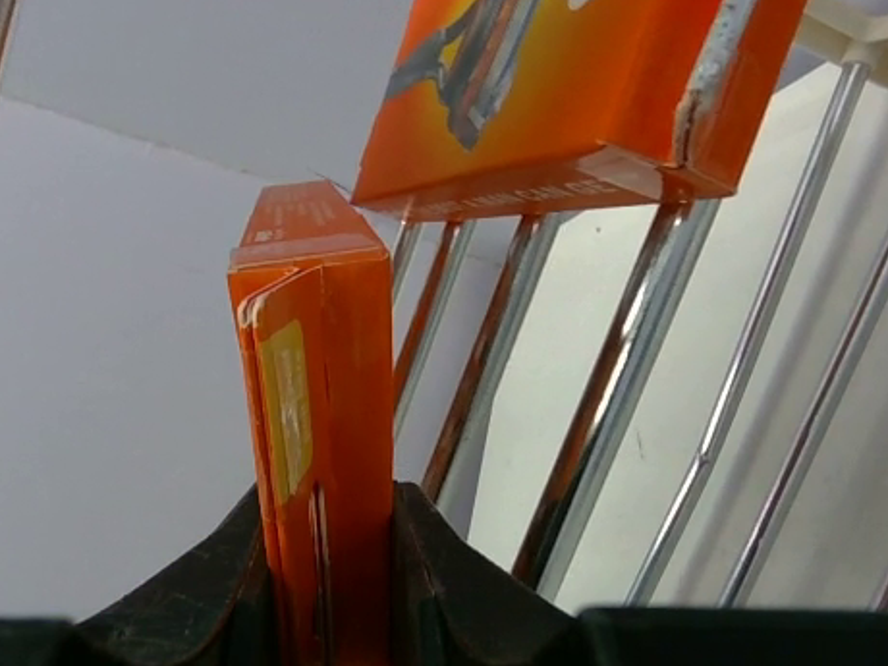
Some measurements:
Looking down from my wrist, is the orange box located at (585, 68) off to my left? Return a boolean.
False

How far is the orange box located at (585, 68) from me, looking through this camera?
0.122 m.

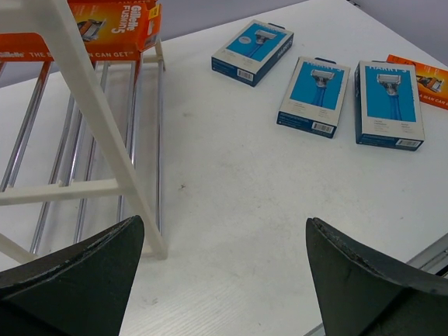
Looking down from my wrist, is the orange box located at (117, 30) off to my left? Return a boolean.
True

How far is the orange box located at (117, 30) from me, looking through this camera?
0.382 m.

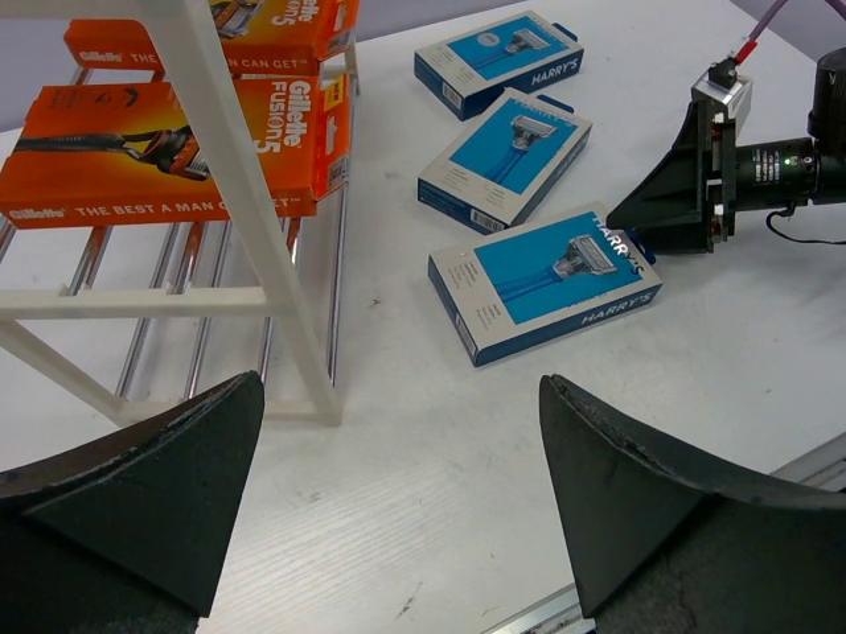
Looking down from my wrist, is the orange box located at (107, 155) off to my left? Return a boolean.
True

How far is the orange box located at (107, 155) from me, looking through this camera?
0.301 m.

